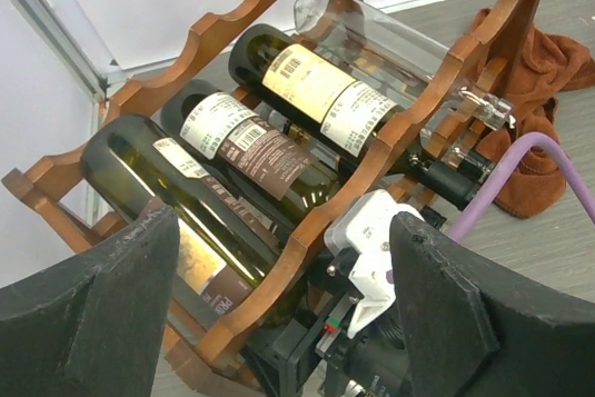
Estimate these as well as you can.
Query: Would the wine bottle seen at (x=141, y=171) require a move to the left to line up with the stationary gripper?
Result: no
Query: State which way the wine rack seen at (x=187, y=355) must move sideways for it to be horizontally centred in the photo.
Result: right
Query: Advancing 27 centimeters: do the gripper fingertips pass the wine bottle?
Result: yes
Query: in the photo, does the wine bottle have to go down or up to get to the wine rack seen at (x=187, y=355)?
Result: down
